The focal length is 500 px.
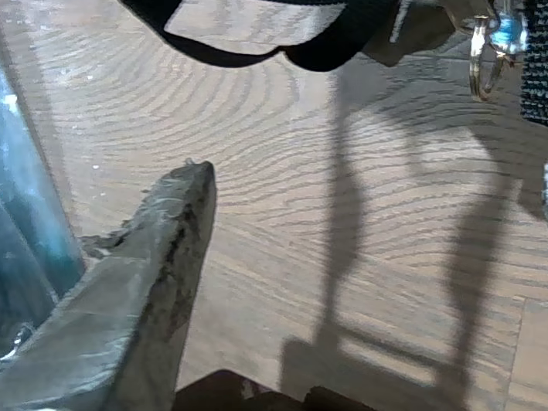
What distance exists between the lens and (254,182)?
1.182ft

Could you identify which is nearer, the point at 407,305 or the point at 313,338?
the point at 407,305

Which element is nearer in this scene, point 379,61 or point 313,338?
point 379,61

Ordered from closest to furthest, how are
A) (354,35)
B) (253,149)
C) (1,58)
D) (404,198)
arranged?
1. (354,35)
2. (404,198)
3. (253,149)
4. (1,58)

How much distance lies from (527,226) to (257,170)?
18.3 cm

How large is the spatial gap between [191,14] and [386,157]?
163 millimetres

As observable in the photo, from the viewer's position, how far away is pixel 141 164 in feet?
1.419

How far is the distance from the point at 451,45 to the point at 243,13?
13.5 cm

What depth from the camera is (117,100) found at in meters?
0.421

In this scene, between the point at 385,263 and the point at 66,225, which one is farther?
the point at 66,225

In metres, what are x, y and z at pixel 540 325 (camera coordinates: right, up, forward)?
(0.153, -0.069, 0.267)

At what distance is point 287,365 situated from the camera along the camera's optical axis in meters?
0.417

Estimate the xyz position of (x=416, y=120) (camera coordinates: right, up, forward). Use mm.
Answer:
(79, 47, 268)

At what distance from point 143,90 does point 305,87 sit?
0.150m

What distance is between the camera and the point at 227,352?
18.13 inches

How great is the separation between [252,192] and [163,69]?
110 millimetres

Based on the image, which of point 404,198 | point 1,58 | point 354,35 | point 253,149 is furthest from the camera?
point 1,58

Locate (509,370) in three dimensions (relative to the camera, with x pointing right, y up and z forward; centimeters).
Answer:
(14.5, -10.2, 29.0)

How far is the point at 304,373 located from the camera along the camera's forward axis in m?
0.407

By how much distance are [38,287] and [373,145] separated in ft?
1.388

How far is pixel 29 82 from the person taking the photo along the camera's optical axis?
19.14 inches

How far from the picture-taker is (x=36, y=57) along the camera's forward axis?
0.466 m

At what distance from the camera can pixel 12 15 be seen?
0.463 meters
